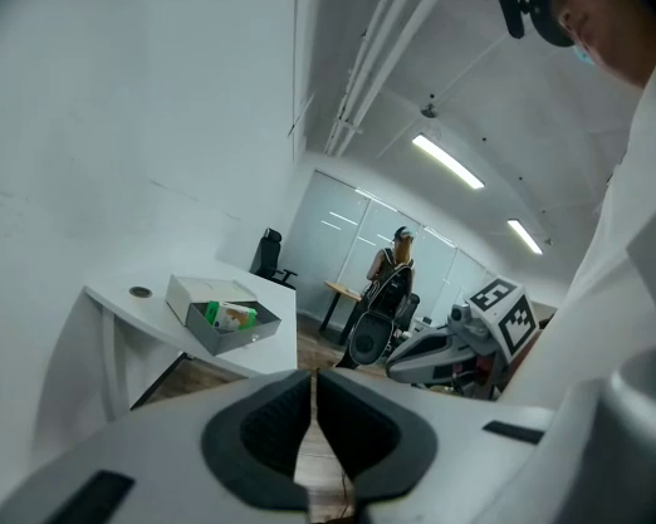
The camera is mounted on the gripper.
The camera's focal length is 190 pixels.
How far is point (x=344, y=321) from me, looking through this camera? No need to be exact.
Depth: 2.8 meters.

Is point (x=167, y=283) farther from the camera than point (x=189, y=309), or is it the other way around?
Point (x=167, y=283) is further away.

camera distance: point (x=240, y=245) less than point (x=344, y=166)?
yes

If I'm looking through this camera, how far away is point (x=249, y=207)? No need to be exact.
Around 1.4 meters.

Please tell me the depth of point (x=432, y=205) as seen from the camera. No need to be exact.
Maybe 3.1 meters.

